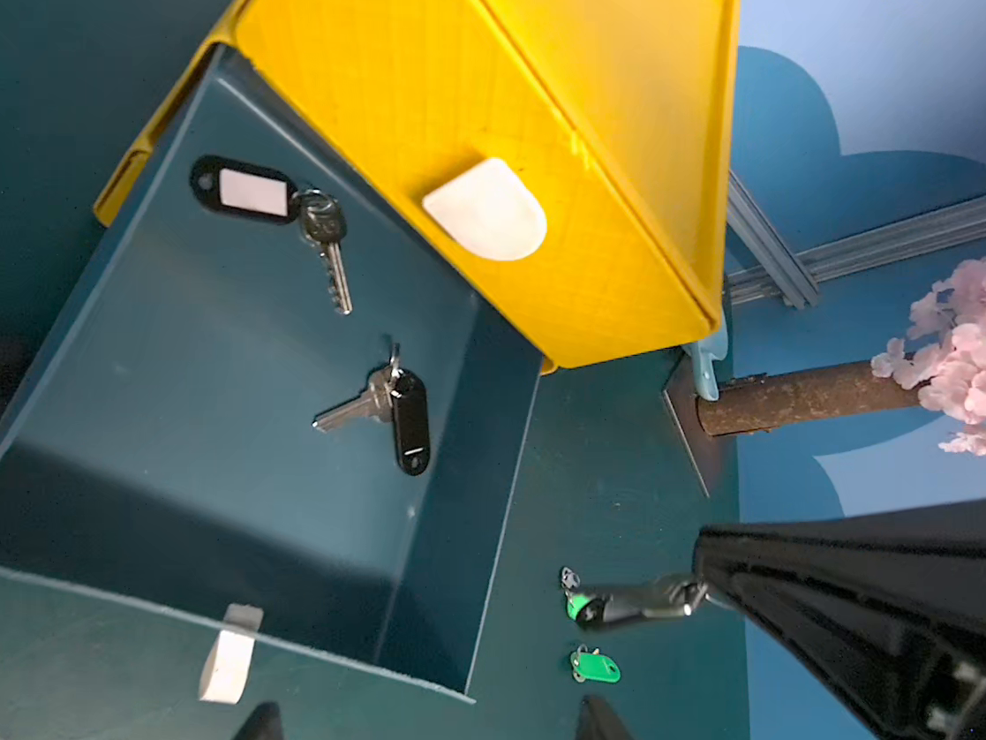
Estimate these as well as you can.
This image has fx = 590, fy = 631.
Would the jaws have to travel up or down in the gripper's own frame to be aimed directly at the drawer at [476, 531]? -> down
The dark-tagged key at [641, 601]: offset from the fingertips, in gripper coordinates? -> 0.067 metres right, then 0.063 metres down, then 0.075 metres forward
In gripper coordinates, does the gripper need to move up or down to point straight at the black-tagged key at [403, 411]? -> down
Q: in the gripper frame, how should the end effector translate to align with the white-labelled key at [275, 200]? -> 0.066 metres left, then 0.031 metres up
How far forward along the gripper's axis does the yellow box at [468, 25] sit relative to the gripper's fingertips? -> about 0.110 metres
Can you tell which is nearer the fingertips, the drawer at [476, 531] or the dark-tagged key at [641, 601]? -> the dark-tagged key
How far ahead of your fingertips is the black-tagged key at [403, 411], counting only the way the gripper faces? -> about 0.179 metres
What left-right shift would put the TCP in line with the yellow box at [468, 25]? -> 0.009 metres right
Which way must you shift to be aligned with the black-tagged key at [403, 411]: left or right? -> left
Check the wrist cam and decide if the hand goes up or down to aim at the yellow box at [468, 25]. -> up
